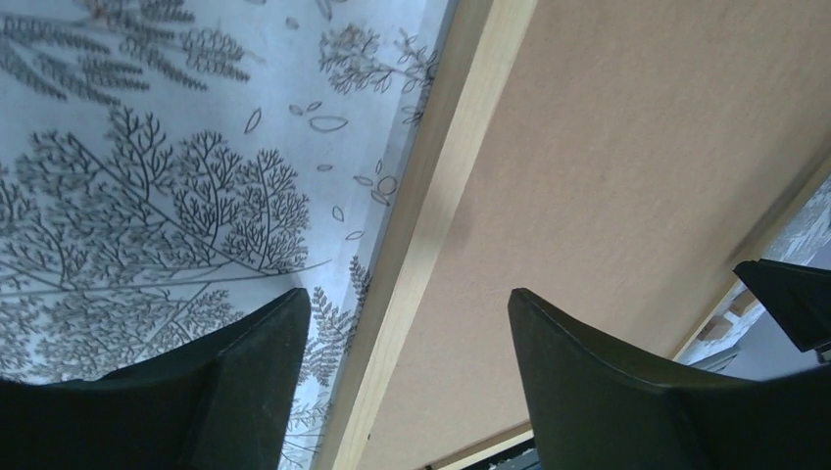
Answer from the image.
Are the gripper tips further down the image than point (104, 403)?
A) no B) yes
A)
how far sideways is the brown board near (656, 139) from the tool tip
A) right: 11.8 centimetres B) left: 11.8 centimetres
A)
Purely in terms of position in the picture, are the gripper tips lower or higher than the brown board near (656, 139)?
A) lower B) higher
A)
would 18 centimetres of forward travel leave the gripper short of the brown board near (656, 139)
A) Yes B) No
B)
